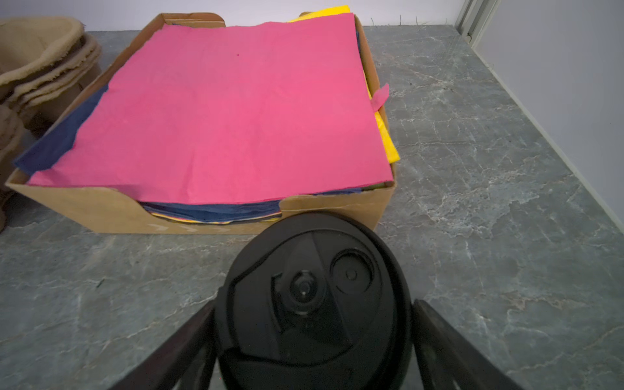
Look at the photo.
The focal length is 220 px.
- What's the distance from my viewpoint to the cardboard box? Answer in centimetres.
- About 13.2 centimeters
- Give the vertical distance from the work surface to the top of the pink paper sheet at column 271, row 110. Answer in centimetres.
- About 5.7 centimeters
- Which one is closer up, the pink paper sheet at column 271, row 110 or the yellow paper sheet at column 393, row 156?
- The yellow paper sheet
